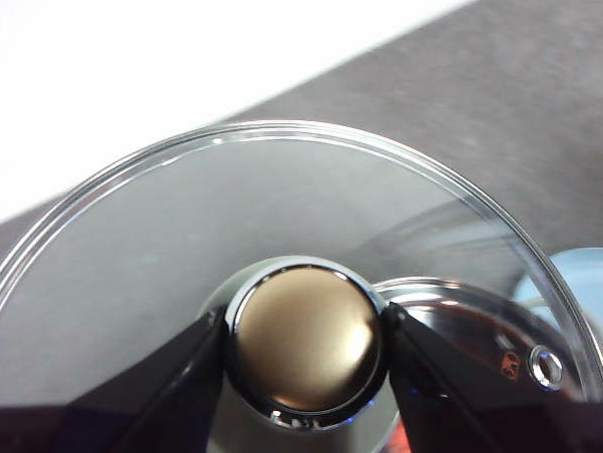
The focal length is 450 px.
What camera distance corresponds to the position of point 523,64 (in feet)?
2.340

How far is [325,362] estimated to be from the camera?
0.111 metres

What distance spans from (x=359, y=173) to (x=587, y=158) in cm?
30.9

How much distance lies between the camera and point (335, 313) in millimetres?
116

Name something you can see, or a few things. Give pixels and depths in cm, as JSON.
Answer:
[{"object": "lid", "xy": [278, 236], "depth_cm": 55.0}]

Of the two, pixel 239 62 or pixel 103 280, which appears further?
pixel 239 62

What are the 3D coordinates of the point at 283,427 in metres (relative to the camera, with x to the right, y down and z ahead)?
(-0.004, 0.048, 0.109)

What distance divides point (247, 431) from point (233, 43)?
635 millimetres

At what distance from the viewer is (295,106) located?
749mm

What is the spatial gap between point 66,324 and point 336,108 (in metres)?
0.487

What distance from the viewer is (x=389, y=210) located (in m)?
0.516

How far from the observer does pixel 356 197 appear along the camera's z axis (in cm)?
53.8

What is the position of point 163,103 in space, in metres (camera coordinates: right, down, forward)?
(-0.203, -0.182, 0.677)

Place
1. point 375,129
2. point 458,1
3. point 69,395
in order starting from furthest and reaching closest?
point 458,1, point 375,129, point 69,395

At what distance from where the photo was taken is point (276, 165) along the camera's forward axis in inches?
20.88

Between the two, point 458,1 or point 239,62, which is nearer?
point 239,62

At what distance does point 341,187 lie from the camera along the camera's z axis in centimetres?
54.1

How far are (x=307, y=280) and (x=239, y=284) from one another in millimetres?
35
